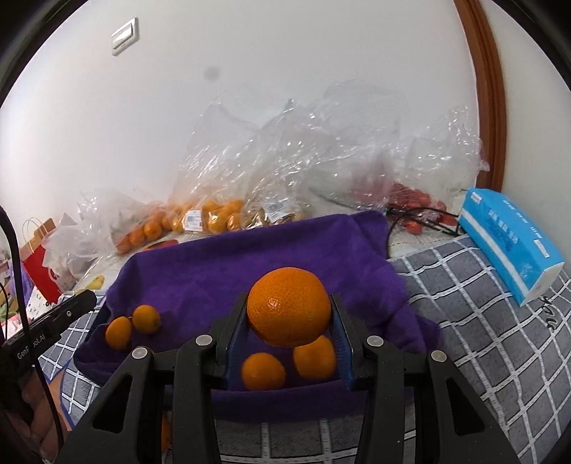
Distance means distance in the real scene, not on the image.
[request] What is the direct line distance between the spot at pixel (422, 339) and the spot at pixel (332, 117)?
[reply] 0.201 m
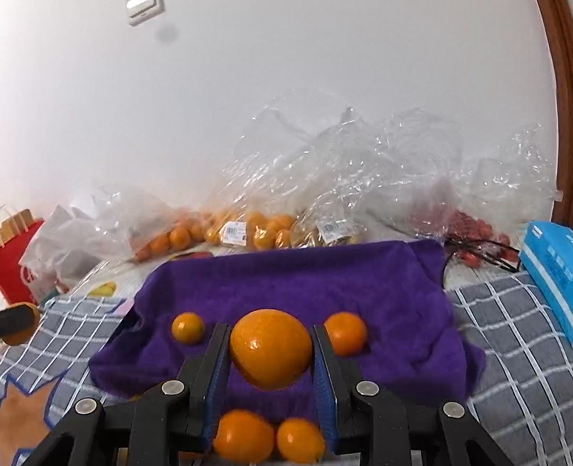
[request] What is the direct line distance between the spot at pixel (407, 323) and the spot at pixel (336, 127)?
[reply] 0.324 m
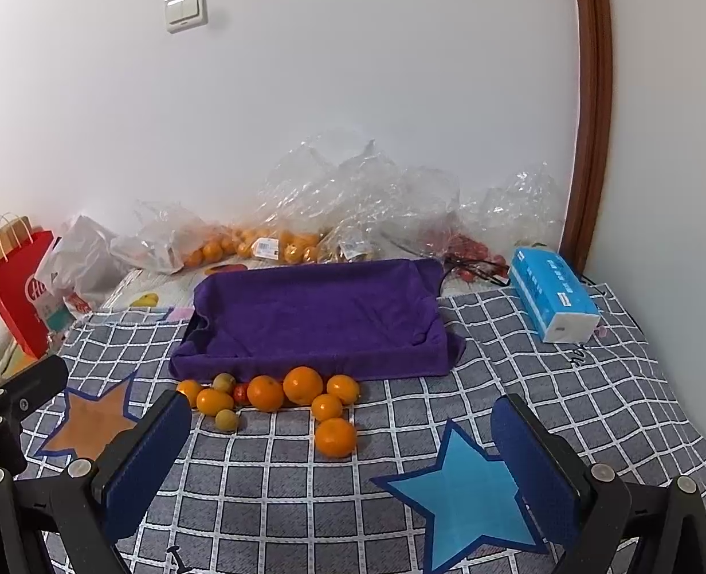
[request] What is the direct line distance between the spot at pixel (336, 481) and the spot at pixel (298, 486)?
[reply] 0.035 m
